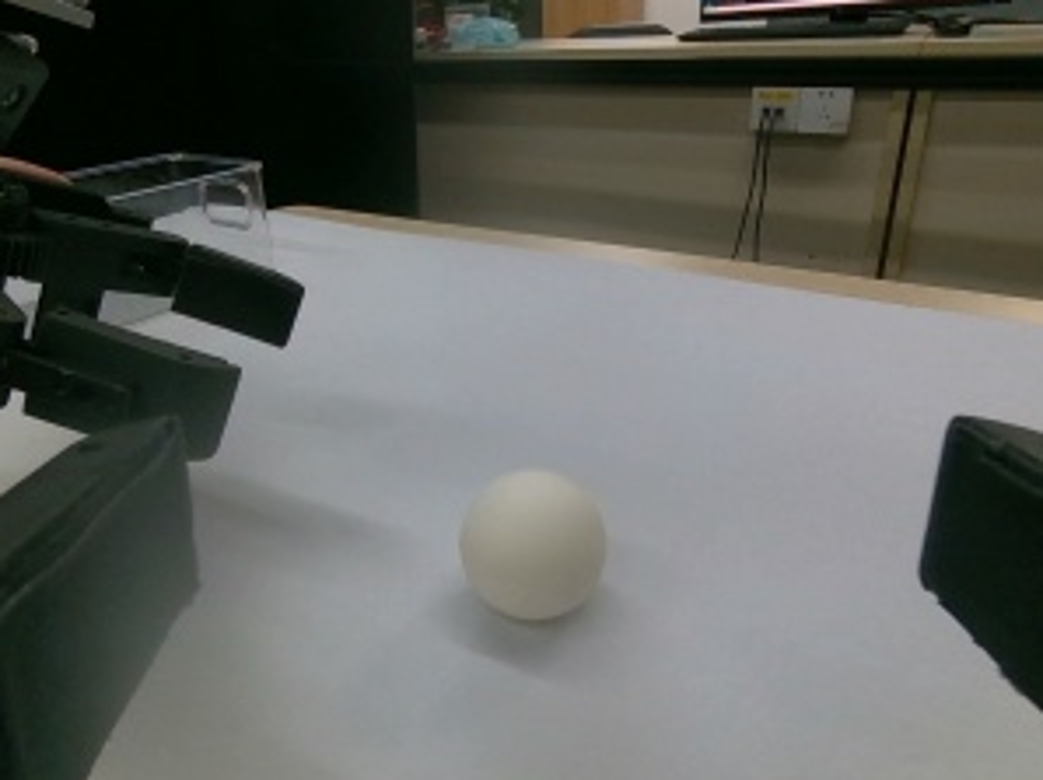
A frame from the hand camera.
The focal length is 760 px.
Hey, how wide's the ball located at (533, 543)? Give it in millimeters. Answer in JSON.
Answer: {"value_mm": 38}
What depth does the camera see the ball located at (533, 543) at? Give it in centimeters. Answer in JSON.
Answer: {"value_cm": 19.3}
